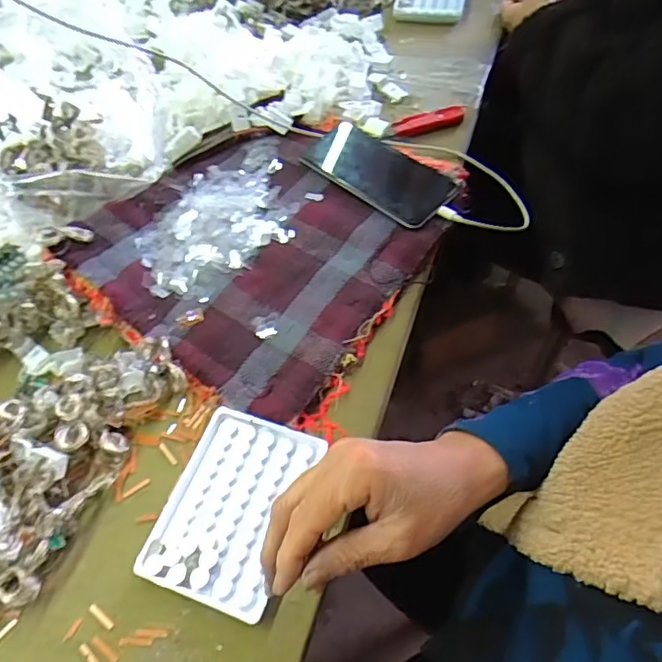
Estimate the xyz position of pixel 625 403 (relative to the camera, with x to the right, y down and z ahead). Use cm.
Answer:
(16.4, 4.0, 30.6)

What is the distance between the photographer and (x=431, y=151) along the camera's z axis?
606 millimetres

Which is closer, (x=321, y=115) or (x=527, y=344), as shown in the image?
(x=321, y=115)

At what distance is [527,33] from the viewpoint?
0.681 metres

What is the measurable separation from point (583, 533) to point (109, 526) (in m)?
0.317

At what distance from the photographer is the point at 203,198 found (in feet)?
1.814

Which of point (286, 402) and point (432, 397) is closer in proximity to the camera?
point (286, 402)

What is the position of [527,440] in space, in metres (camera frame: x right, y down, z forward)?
(0.123, 0.068, 0.345)

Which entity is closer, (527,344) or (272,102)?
(272,102)

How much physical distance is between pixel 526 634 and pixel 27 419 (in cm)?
38.4

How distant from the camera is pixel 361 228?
0.527 m

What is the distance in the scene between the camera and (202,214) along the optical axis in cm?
54.0

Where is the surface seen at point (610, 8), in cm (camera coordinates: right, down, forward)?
(30.9, -35.7, 60.9)

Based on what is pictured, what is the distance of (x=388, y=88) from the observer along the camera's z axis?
2.223 ft

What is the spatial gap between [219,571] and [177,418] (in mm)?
129

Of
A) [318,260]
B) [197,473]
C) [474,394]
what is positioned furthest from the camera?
[474,394]

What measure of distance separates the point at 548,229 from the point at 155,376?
51.7cm

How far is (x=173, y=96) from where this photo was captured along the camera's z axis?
72.0 centimetres

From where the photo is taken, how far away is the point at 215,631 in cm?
35.6

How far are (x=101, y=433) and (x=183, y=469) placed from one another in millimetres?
70

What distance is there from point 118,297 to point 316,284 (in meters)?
0.173

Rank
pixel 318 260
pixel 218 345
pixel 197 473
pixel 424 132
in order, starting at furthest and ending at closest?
1. pixel 424 132
2. pixel 318 260
3. pixel 218 345
4. pixel 197 473

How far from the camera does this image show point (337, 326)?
46.5cm
